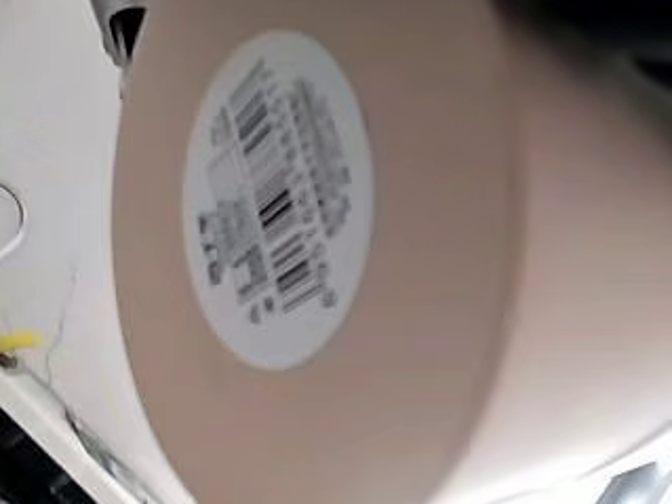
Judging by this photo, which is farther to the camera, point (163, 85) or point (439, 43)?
point (163, 85)

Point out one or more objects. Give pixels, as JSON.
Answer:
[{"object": "round white barcode label", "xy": [281, 197]}]

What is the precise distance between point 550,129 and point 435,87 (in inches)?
0.46

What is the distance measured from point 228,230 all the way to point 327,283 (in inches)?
0.78

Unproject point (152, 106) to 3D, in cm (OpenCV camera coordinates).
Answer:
(-2.8, -2.2, 10.1)

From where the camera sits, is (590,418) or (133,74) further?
(133,74)

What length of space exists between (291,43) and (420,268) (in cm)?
3.2

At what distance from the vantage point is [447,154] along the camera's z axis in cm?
6.4

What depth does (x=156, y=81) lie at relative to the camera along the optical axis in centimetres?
10.0

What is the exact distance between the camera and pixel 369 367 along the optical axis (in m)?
0.072

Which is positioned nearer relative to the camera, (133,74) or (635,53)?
(635,53)

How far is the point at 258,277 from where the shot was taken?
0.084 metres

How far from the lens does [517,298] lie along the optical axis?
60 mm

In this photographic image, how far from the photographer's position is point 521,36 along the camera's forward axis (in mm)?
60

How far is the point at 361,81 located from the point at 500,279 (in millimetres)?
26

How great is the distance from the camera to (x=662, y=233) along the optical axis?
0.237ft

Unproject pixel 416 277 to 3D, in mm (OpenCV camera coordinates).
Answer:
(8, 3, 67)

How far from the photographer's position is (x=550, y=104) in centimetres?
6.1
